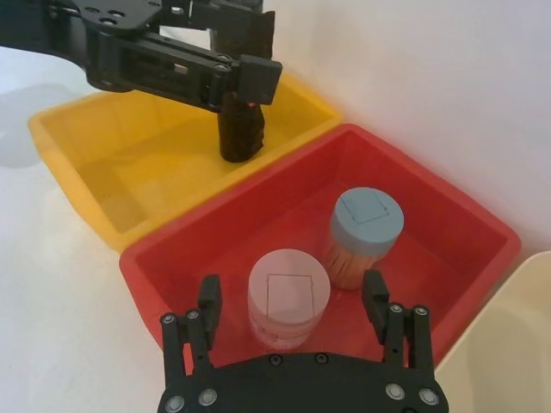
> Distance of the point at (x=27, y=225) from the lens? I need it in cm.
30.7 cm.
> Distance of the point at (x=40, y=240) from the lens? I need it in cm.
29.8 cm.
> Distance of the point at (x=540, y=222) from the lens? I need it in cm.
25.5 cm.
> Distance of the point at (x=345, y=27) from the lens? I need it in cm.
31.8 cm.
